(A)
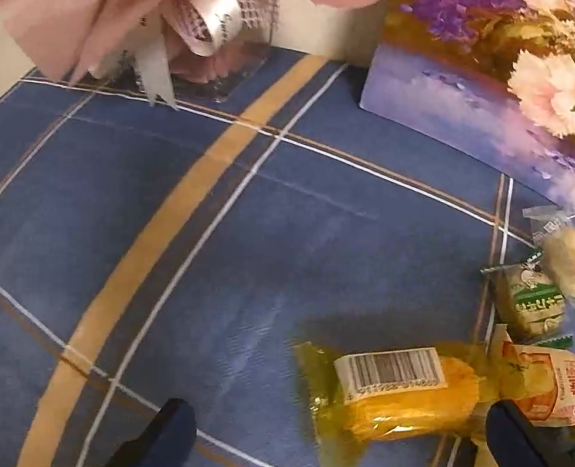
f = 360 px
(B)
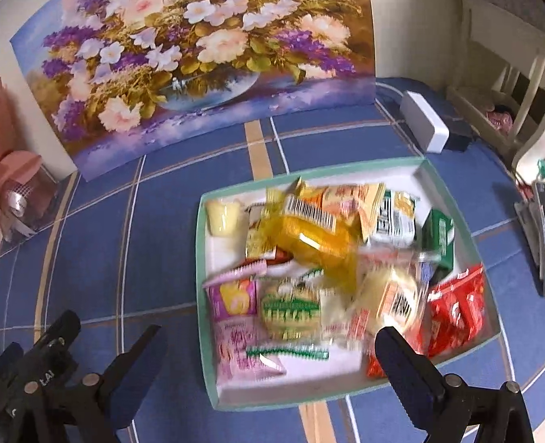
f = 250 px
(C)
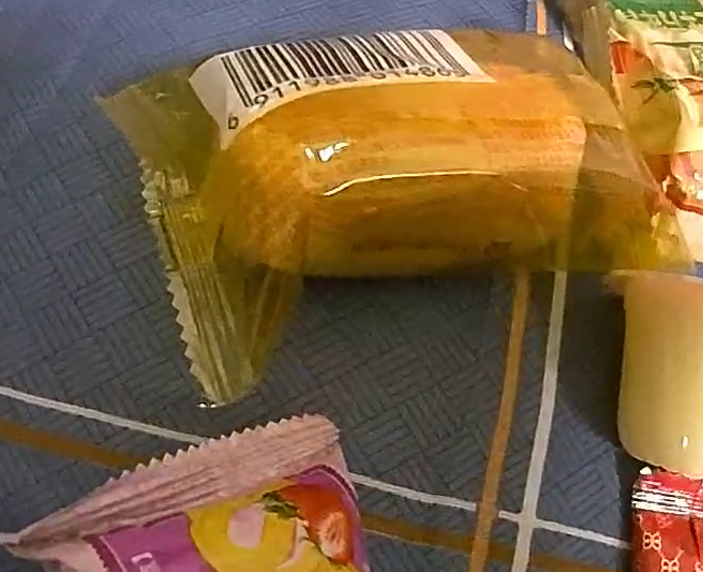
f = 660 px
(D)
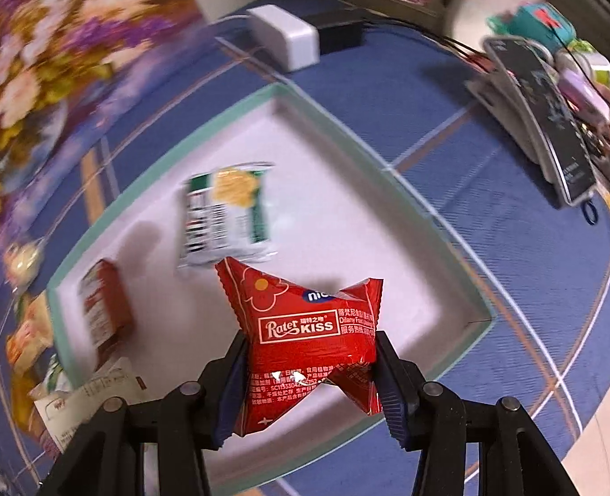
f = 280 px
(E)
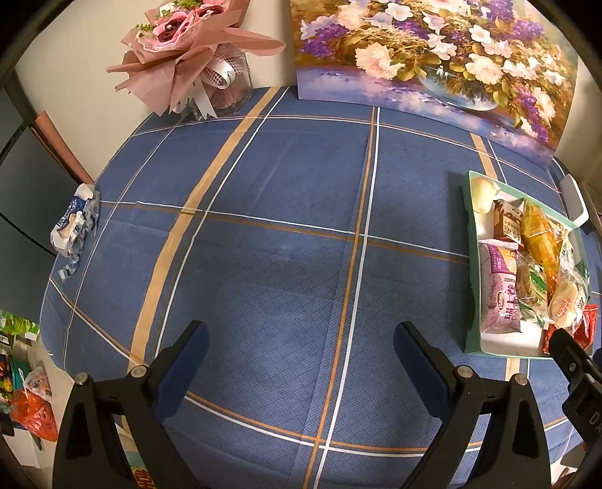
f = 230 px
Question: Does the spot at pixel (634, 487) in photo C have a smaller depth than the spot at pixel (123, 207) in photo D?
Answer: yep

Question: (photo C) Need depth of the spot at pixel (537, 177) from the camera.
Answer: around 11.9cm

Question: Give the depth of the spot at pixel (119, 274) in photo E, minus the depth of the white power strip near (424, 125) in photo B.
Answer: -4.2cm

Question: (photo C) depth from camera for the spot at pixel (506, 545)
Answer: around 12.7cm

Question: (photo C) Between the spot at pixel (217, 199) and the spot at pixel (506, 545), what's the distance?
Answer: around 9.0cm

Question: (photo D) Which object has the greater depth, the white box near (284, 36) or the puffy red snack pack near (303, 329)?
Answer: the white box

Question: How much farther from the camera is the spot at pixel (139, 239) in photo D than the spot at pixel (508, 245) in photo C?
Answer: 7.6cm

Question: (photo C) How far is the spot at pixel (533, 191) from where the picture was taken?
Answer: around 12.0cm

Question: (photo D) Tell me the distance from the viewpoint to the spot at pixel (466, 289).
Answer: around 14.0cm

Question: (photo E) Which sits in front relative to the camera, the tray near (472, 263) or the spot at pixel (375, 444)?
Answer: the spot at pixel (375, 444)

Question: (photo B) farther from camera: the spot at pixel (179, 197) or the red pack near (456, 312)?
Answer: the spot at pixel (179, 197)

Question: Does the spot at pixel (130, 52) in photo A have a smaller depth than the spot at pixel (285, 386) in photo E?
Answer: nope

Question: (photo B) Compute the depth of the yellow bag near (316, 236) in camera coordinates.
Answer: around 20.7cm

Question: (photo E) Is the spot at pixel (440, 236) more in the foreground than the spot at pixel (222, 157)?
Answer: yep

